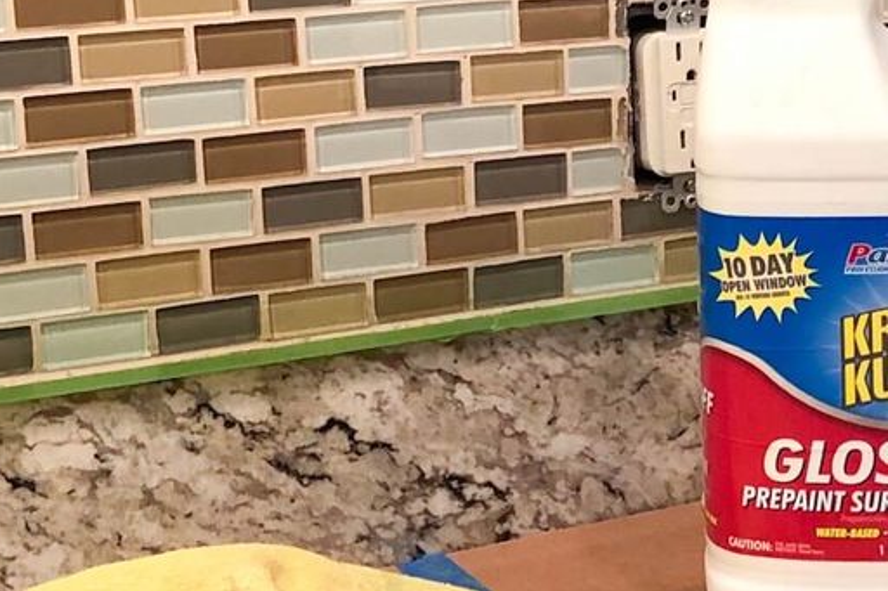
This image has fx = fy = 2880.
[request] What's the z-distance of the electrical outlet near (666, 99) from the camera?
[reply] Approx. 130.5 cm
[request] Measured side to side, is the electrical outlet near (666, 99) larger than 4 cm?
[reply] No
